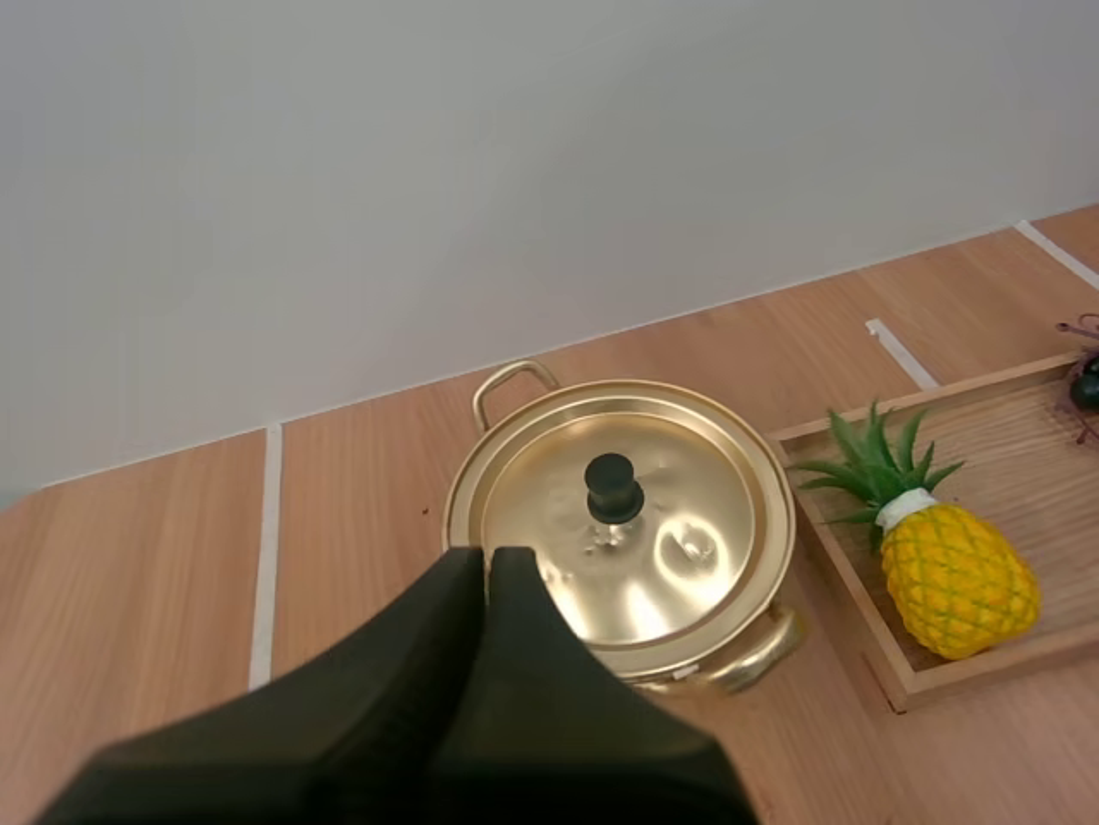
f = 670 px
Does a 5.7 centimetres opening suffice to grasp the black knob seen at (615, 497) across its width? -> yes
